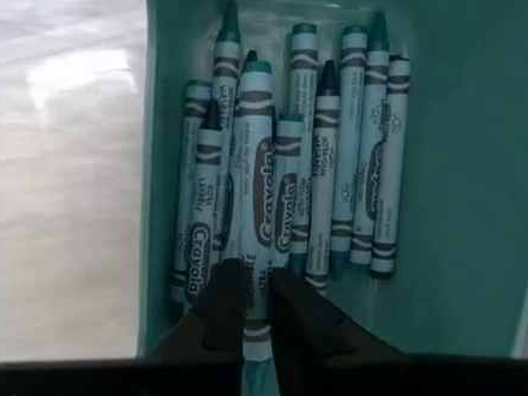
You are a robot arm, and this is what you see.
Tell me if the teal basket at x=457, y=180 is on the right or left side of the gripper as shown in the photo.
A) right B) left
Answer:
A
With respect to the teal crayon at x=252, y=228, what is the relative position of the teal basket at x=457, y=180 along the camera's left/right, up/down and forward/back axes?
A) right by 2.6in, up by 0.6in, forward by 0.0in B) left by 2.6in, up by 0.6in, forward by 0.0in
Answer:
A
